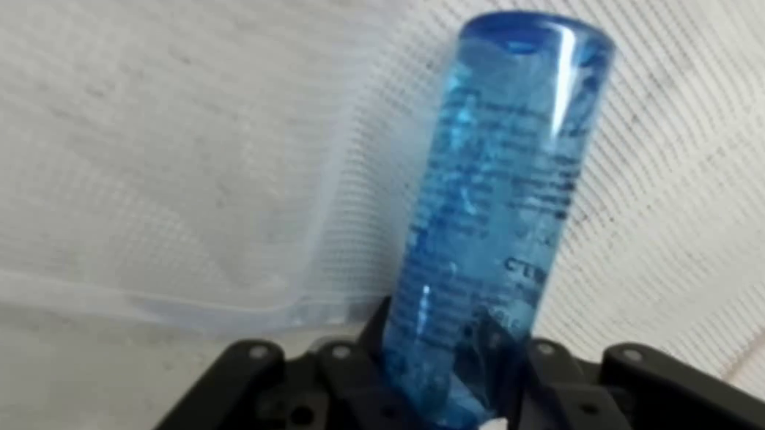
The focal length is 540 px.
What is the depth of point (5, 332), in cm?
15.2
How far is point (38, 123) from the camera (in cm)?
12.2
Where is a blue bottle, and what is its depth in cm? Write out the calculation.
Location: (497, 197)
Edges: (416, 203), (557, 244)
Apparent size = sqrt((557 - 416)**2 + (244 - 203)**2) = 147 px
True size ~ 3.3 cm
Depth = focal length * true size / apparent size = 540 * 3.3 / 147 = 12.1 cm
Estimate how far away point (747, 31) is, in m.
0.134
